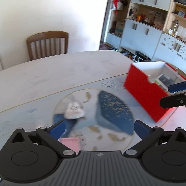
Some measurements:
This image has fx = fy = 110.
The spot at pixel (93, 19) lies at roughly 108.0 cm from the camera.
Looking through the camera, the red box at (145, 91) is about 32.8 cm away.
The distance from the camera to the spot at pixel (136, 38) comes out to 204.9 cm.
